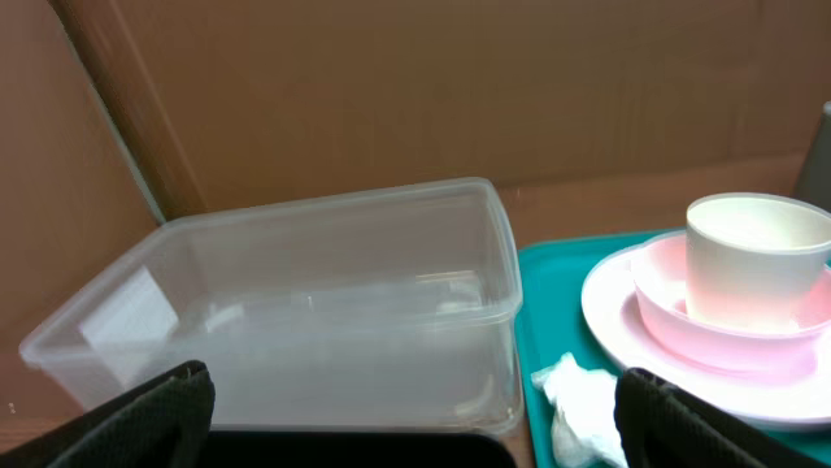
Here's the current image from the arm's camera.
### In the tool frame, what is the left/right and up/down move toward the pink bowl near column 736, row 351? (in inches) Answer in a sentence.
In the gripper frame, pointing the fingers straight at the pink bowl near column 736, row 351 calls for a shift of 7.8 inches to the right and 4.2 inches down.

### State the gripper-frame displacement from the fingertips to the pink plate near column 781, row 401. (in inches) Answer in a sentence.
Shift 8.4 inches to the right, 4.8 inches down and 4.2 inches forward.

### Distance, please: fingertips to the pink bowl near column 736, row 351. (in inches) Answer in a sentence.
The gap is 10.2 inches.

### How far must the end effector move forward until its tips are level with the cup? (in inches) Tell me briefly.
Around 6.5 inches forward.

